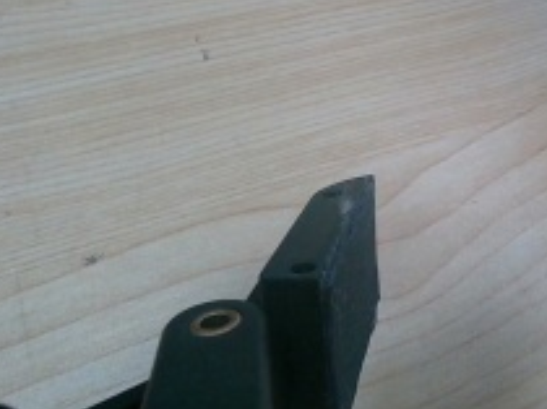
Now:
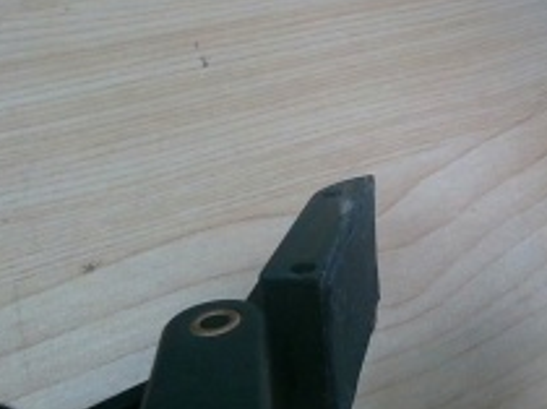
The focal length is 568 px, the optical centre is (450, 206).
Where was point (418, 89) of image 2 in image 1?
[419, 82]
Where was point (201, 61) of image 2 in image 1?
[202, 54]
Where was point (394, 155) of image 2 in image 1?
[396, 147]
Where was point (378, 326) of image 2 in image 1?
[380, 320]
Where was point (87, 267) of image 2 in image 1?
[89, 259]
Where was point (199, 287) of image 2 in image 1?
[201, 279]
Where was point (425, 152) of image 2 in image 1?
[427, 144]
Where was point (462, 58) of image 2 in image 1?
[463, 51]
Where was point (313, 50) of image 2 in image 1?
[314, 43]
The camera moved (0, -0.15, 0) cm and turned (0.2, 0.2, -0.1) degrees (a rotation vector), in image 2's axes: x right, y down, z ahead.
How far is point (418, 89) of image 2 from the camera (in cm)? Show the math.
Same point in image 1: (419, 82)
Lens distortion: small
Without the rotation = (419, 82) rotated by (-0.2, -0.2, 0.1) degrees = (417, 84)
Parallax in y = 84 - 89 = -5 px, too small to triangulate
Depth by eye ≈ 17.1 cm
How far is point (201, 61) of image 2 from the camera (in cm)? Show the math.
Same point in image 1: (202, 54)
Lens distortion: small
Without the rotation = (202, 54) rotated by (-0.2, -0.2, 0.1) degrees = (200, 55)
Parallax in y = 55 - 61 = -6 px, too small to triangulate
Depth by eye ≈ 16.9 cm
